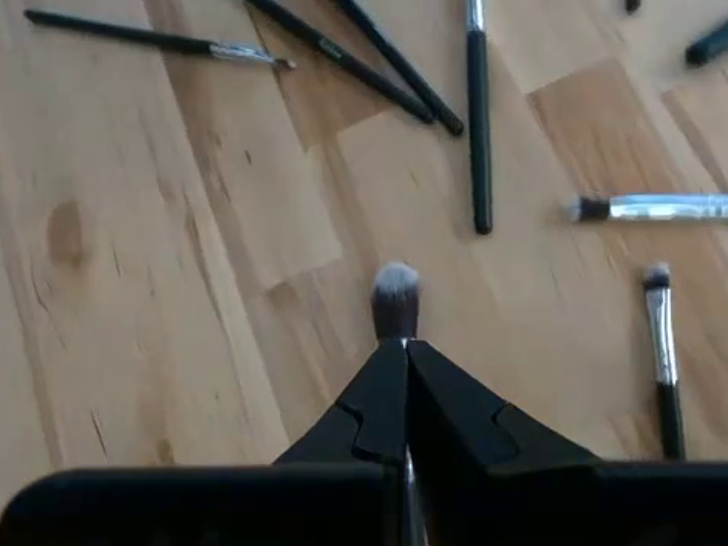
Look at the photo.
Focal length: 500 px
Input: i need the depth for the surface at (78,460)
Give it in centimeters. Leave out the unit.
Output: 19.0
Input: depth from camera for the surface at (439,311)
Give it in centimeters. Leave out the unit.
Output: 18.0
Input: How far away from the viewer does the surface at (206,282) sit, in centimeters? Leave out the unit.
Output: 19.7
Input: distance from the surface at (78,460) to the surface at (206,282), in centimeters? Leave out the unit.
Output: 8.3
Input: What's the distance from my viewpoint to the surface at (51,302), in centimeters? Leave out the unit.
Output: 20.6
